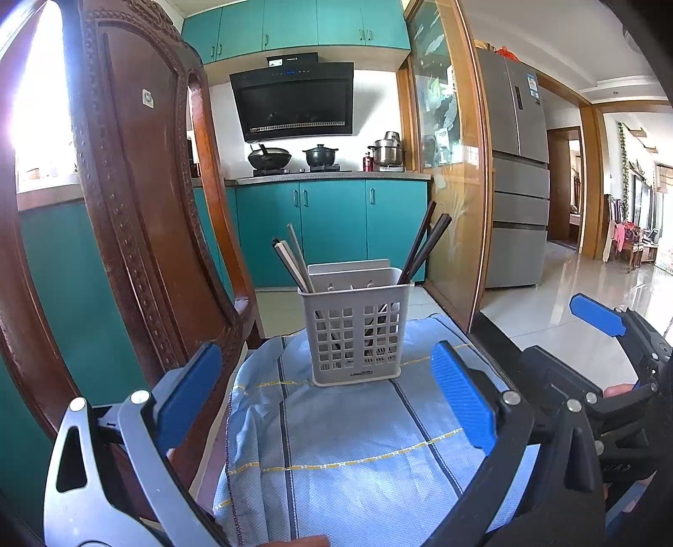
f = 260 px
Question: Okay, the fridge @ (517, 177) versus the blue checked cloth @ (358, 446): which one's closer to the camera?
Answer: The blue checked cloth.

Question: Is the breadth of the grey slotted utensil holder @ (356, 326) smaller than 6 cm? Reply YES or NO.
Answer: NO.

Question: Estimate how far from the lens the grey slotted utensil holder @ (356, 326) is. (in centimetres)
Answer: Roughly 33.2 cm.

